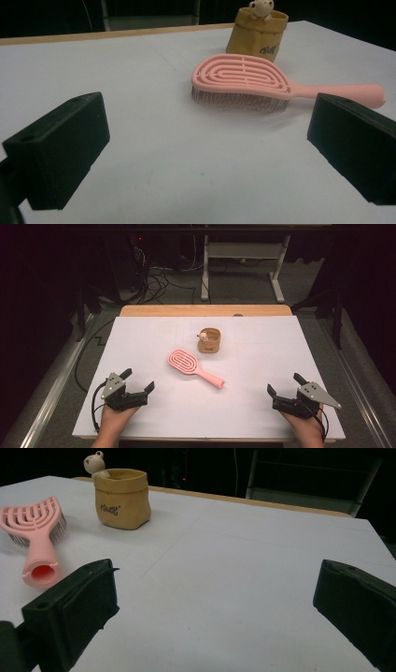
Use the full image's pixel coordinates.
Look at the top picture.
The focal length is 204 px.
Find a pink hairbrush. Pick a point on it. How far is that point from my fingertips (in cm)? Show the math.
Where the fingertips would meet: at (207, 103), depth ≈ 10.8 cm
Pink hairbrush: at (248, 81), depth ≈ 22.1 cm
Forward = object depth − fingertip depth = 22.1 − 10.8 = 11.3 cm
Right of the fingertips ≈ 4.9 cm
Down from the fingertips ≈ -2.9 cm
Total distance = √(forward² + right² + down²) = √(11.3² + 4.9² + (-2.9)²) = 12.7 cm
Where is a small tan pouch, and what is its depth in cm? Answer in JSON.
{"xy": [257, 36], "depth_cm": 28.8}
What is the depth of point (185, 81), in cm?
27.3
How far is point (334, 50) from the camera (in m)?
0.446
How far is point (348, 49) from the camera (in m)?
0.465
